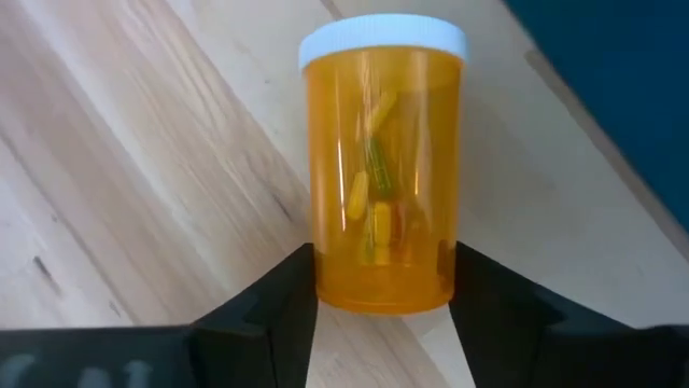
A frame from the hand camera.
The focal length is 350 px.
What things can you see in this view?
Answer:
I can see an orange pill bottle with a light lid and capsule-like items inside, black gripper fingers, a wooden surface and a blue area in the corner.
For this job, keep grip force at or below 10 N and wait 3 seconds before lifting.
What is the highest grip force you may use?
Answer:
The highest grip force I may use is 10 N.
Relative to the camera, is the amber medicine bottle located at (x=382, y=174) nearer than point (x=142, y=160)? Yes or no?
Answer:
Yes
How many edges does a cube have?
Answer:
A cube has 12 edges.
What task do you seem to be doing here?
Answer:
Grasping a pill bottle
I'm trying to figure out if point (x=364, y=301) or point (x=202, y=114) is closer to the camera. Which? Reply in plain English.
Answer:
Point (x=364, y=301) is closest.
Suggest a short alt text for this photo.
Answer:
Gripper around a translucent container
